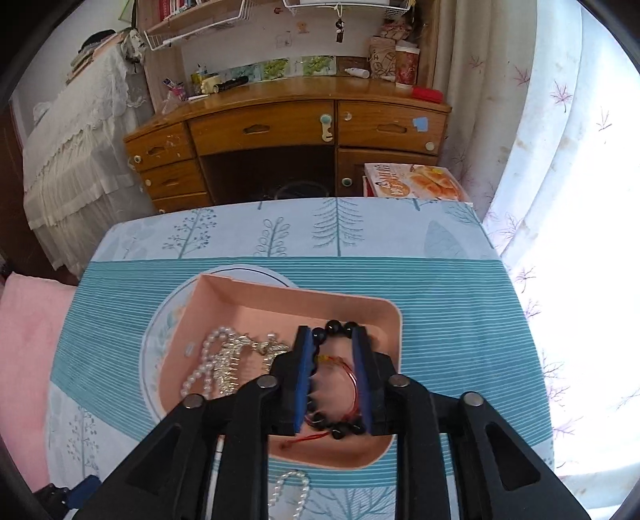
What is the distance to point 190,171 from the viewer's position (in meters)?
0.727

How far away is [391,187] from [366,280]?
33.7 centimetres

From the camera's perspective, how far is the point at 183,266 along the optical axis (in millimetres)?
244

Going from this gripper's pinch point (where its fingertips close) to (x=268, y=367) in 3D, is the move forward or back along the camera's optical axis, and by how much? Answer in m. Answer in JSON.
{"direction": "forward", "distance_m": 0.046}

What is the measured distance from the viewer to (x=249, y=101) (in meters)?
0.545

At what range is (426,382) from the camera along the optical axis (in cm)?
16.5

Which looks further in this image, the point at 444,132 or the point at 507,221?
the point at 444,132

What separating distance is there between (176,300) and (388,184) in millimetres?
458

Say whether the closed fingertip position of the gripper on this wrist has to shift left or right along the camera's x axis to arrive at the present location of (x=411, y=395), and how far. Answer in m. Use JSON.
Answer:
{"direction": "right", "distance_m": 0.023}

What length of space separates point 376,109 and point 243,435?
0.726 meters

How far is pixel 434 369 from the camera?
0.561ft

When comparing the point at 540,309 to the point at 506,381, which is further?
the point at 540,309

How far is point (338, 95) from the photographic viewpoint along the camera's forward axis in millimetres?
533

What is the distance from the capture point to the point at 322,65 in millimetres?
826

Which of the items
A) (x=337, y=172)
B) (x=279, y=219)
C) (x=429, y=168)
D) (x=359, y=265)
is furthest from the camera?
(x=337, y=172)

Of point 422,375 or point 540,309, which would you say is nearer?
point 422,375

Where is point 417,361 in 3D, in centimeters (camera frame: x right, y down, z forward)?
(6.8, 6.8, 17.6)

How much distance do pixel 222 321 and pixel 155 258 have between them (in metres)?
0.154

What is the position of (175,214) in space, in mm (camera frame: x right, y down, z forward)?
(-232, -90, 308)

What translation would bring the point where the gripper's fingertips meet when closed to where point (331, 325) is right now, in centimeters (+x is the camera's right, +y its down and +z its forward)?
(0.0, 0.3, 5.9)

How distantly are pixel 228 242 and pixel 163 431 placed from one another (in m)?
0.244

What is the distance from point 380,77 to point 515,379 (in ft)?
3.606

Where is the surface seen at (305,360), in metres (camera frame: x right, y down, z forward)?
(-0.009, 0.031, 0.086)

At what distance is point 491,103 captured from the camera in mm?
406

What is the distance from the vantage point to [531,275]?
35.6 centimetres

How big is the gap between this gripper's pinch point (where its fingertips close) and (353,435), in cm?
7.8

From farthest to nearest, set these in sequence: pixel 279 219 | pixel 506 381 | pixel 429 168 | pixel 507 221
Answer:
pixel 429 168 → pixel 507 221 → pixel 279 219 → pixel 506 381
